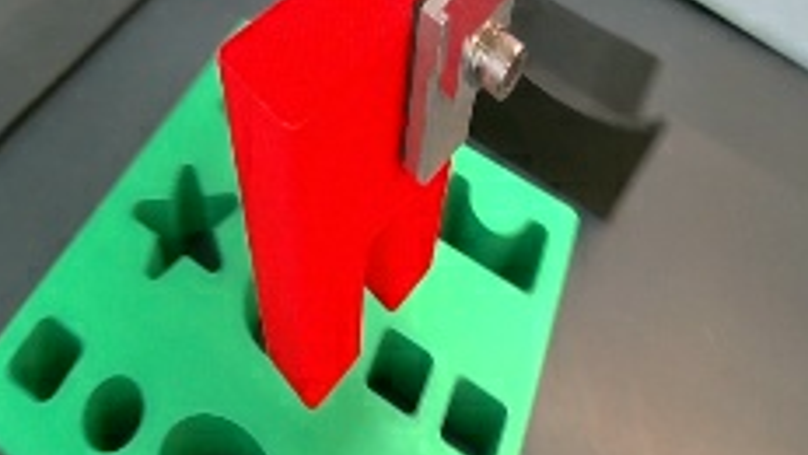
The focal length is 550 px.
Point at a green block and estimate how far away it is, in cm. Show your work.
Position in the image: (134, 369)
Edges: (27, 302), (519, 453)
Size in the image = √((519 − 27)² + (453 − 302)²) = 515 px
True size ≈ 23.8 cm
Depth = focal length × true size ÷ size in the image = 550 × 23.8 ÷ 515 = 25.4 cm
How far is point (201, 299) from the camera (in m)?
0.27
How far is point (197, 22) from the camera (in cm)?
42.9
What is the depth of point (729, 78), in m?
0.46
